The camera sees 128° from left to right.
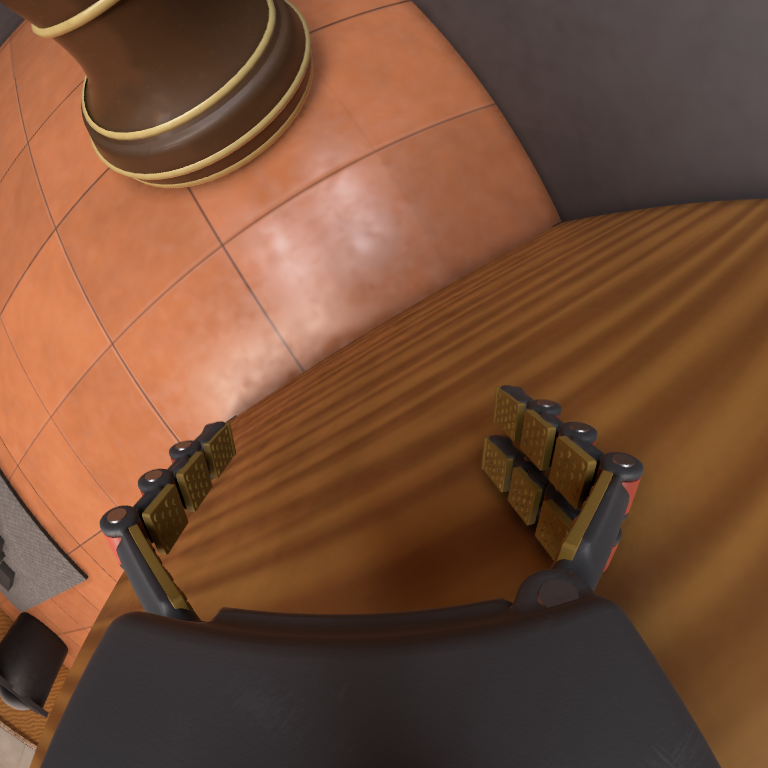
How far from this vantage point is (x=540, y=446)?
0.393 ft

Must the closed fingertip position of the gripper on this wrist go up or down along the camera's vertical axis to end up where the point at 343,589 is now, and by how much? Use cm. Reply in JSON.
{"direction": "down", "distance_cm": 8.0}

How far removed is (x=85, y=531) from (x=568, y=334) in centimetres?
150.3

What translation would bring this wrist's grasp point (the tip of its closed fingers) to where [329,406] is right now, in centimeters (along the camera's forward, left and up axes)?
(26.9, 5.9, -0.4)

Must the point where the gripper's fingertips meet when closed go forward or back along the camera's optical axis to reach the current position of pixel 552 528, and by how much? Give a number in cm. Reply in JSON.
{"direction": "back", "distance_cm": 6.0}

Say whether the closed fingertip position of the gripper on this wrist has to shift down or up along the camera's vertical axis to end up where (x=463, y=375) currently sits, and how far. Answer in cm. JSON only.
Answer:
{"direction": "up", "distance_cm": 3.2}

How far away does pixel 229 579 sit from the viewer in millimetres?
206

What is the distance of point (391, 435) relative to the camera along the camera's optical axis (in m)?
0.276

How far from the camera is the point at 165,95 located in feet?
1.133

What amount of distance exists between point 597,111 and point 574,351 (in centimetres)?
54.6

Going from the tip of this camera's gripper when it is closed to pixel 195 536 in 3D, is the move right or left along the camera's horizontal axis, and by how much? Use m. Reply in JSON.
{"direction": "left", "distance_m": 0.188}

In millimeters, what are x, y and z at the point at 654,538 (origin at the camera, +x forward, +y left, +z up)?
(88, -97, -55)

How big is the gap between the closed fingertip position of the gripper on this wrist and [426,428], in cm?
9.8

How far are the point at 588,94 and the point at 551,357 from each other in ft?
1.851

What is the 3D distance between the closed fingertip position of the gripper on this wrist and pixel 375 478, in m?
0.078

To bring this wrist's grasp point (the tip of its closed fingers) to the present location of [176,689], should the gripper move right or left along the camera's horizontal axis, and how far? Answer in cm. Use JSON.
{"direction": "left", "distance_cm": 1.7}

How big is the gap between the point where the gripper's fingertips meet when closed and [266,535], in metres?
0.141

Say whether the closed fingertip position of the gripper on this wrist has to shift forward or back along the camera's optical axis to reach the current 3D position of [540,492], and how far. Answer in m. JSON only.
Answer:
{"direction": "back", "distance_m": 0.046}

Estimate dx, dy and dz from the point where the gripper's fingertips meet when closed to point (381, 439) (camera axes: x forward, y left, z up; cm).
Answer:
(11.3, -0.9, -2.1)

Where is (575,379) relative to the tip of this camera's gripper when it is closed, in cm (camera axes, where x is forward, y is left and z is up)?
(3.2, -13.4, 2.8)
